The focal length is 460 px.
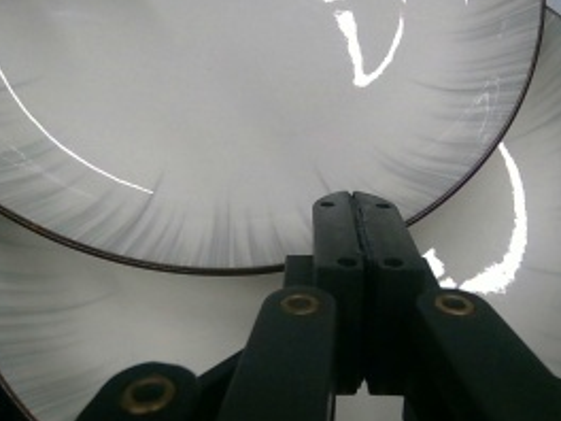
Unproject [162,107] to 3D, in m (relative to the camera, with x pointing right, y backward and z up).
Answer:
(-0.038, -0.154, 0.033)

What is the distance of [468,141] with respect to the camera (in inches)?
5.25

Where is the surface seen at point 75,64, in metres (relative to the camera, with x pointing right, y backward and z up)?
(-0.063, -0.147, 0.045)

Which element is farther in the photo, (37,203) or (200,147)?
(200,147)

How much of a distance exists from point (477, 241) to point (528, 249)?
0.049 ft

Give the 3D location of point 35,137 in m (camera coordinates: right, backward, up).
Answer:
(-0.067, -0.131, 0.020)

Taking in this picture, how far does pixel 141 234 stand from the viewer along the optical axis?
12.5cm

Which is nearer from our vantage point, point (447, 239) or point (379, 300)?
point (379, 300)

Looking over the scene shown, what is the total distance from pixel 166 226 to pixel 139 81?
2.16 inches

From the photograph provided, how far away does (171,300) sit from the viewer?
0.418 ft

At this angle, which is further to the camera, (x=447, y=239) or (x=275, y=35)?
(x=275, y=35)

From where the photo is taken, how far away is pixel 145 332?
0.123 metres

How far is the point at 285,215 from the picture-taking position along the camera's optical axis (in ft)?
0.445

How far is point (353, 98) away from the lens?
160 mm

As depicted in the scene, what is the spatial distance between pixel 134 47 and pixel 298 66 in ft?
0.181

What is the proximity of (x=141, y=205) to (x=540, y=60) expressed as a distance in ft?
0.405

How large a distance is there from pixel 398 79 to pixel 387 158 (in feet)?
0.112

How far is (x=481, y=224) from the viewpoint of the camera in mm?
136

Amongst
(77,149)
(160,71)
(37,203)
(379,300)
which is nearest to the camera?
(379,300)

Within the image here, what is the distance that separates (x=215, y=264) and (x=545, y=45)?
0.113 meters

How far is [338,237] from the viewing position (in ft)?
0.291

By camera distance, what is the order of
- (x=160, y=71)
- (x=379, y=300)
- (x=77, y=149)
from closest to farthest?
(x=379, y=300) < (x=77, y=149) < (x=160, y=71)

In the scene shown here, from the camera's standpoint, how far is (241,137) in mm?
152
